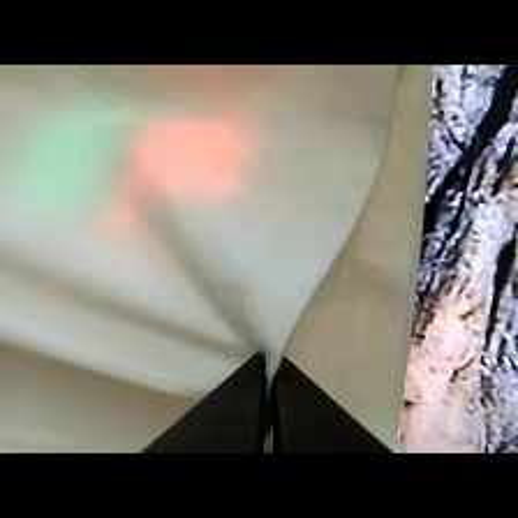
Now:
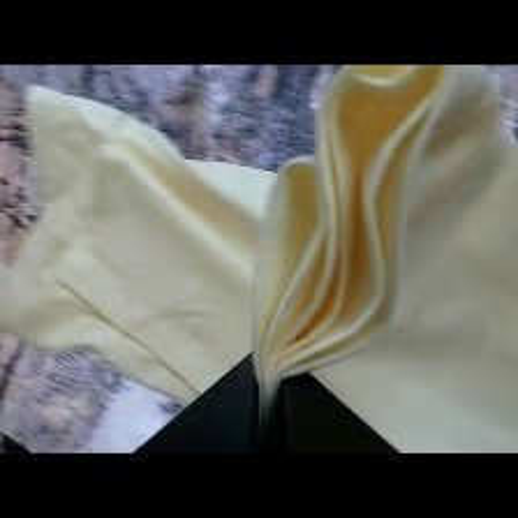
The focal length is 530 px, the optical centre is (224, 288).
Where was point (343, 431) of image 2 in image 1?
on the gripper
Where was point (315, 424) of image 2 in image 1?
on the gripper
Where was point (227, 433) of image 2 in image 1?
on the gripper
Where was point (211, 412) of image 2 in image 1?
on the gripper
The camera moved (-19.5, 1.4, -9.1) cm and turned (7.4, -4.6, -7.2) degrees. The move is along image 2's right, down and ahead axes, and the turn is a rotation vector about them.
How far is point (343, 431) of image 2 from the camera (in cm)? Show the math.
In image 1: it moves with the camera, so can't triangulate
Estimated depth ≈ 11.3 cm
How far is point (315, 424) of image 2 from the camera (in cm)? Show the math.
In image 1: it moves with the camera, so can't triangulate
Estimated depth ≈ 11.5 cm
